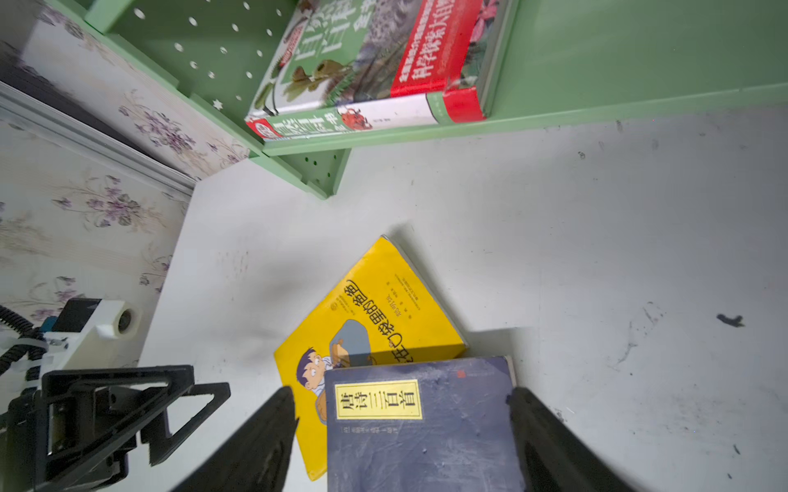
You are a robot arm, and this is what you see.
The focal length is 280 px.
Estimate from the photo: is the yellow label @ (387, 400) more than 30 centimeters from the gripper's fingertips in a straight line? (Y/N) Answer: N
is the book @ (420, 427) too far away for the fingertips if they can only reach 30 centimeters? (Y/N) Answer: N
